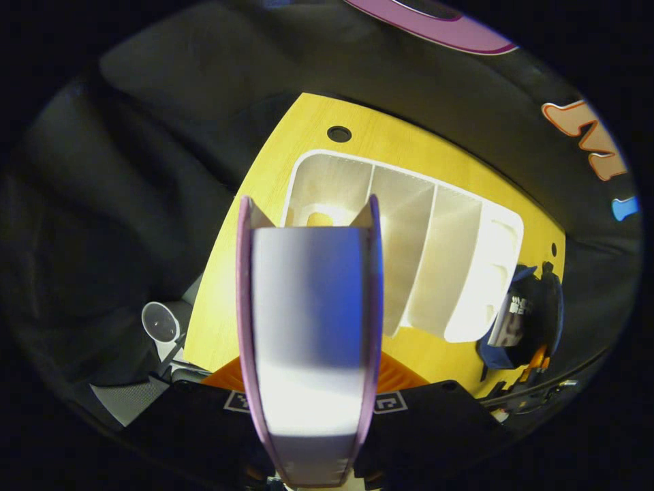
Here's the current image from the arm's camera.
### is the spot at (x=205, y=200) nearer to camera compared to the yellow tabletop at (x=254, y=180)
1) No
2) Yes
1

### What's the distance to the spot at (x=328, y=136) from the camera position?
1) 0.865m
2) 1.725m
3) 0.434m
3

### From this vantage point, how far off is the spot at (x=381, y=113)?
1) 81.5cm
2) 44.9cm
2

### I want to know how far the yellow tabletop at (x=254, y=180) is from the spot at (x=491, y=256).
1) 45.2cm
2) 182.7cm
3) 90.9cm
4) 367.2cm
1

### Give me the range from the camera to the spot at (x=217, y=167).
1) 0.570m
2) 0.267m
1

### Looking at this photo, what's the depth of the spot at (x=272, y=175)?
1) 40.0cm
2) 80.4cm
1

